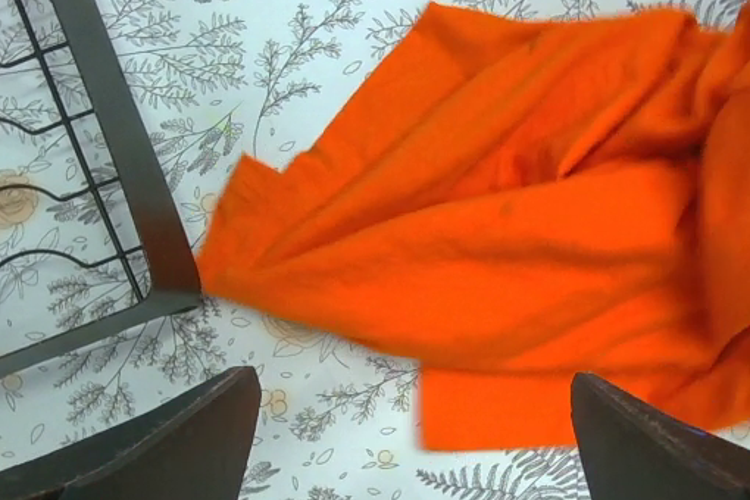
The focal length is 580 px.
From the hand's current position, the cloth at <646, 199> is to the right.
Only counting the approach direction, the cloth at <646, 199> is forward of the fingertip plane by 0.146 meters.
